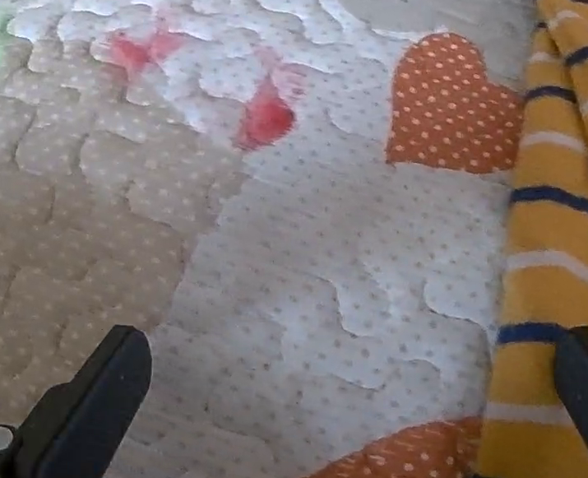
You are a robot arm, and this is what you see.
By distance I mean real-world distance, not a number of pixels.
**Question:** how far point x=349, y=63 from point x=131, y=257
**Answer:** 9.7 cm.

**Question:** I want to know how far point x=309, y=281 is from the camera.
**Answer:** 13.9 cm.

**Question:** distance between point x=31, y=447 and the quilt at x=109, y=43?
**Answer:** 14.3 cm.

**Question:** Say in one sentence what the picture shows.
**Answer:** A gripper's fingers are seen above a dotted, heart-patterned quilted cover with a striped yellow cloth along its right side.

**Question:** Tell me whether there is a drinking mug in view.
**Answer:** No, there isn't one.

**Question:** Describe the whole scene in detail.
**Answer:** A pale quilted cover with dotted patches and orange-brown heart shapes fills most of the view, with some pinkish-red marks near the top. Mustard-yellow fabric with navy and white stripes lies along the right side. Dark gripper fingers show at the lower left and right edges.

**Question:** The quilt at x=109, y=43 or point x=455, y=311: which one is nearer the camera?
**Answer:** Point x=455, y=311.

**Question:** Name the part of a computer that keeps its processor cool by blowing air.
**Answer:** The fan.

